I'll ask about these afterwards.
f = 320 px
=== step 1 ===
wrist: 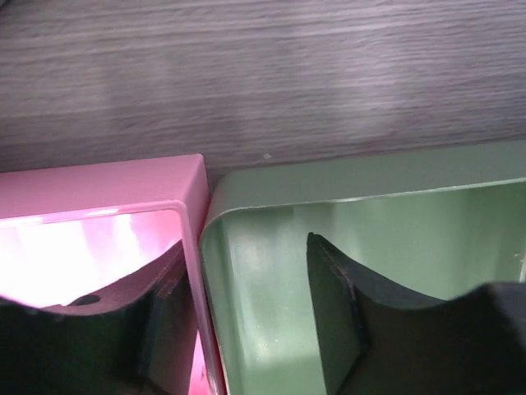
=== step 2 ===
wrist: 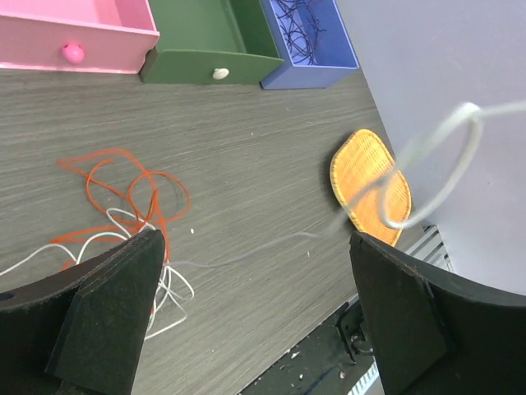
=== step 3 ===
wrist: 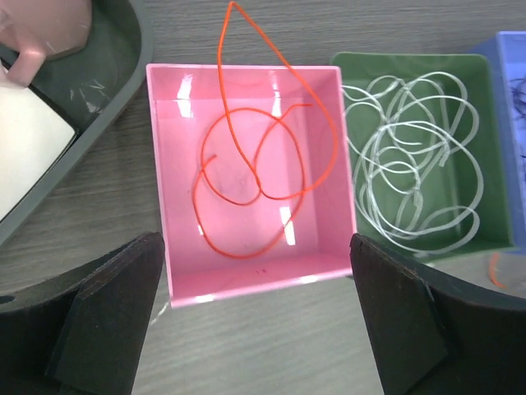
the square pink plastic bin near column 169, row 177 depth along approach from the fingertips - 4.6in
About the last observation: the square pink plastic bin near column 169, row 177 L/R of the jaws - left
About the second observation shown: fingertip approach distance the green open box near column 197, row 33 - 15.0in
